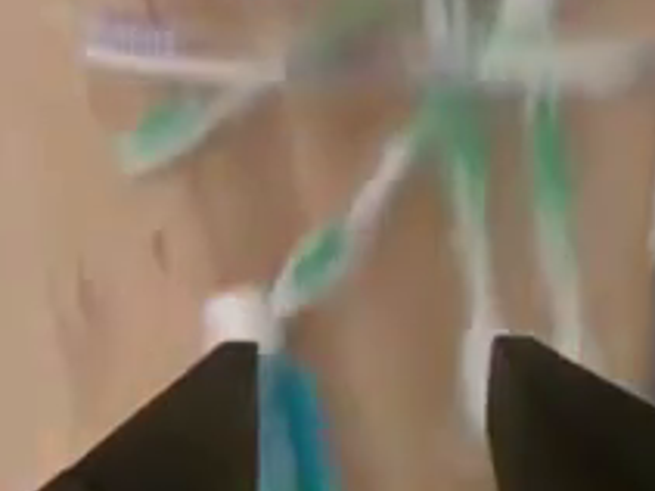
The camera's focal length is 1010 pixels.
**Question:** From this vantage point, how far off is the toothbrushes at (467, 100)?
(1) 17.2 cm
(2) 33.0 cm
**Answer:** 2

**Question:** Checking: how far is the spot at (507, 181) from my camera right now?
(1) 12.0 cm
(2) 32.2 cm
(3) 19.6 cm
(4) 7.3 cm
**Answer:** 2

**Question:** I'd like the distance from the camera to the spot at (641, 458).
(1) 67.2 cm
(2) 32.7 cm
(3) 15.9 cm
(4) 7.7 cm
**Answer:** 4

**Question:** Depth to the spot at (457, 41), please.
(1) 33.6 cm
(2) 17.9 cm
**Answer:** 1

